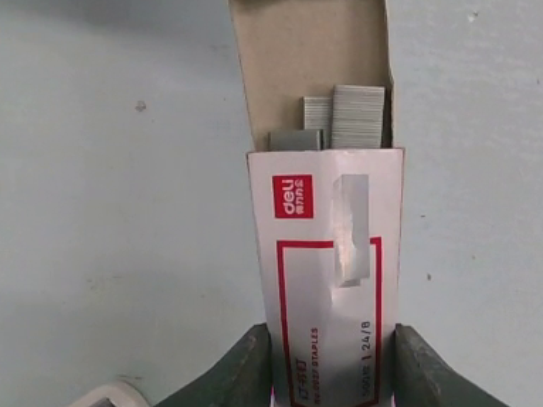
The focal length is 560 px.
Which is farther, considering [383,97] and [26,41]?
[26,41]

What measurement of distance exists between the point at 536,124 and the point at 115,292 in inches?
6.84

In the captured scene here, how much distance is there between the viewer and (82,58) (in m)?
0.228

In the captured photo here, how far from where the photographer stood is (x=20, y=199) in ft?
0.774

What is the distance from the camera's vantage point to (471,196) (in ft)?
0.644

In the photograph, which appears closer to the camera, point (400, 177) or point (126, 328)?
point (400, 177)

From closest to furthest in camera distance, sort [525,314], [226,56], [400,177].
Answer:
1. [400,177]
2. [525,314]
3. [226,56]

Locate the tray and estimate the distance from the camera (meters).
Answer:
(305, 50), 0.137 meters

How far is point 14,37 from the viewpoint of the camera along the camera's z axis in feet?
0.767

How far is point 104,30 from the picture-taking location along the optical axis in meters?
0.225

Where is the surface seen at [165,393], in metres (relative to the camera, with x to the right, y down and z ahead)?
(-0.043, 0.078, 0.226)

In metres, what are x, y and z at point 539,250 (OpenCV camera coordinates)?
(0.098, 0.017, 0.191)

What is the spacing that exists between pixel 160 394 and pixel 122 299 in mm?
42

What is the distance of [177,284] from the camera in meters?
0.223

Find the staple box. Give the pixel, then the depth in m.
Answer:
(331,291), 0.131 m

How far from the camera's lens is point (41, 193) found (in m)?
0.234

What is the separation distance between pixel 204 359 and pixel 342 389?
0.325 feet

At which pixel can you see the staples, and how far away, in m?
[348, 118], 0.132 m

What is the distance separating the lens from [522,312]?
19.3cm

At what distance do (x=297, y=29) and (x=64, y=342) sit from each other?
0.547ft
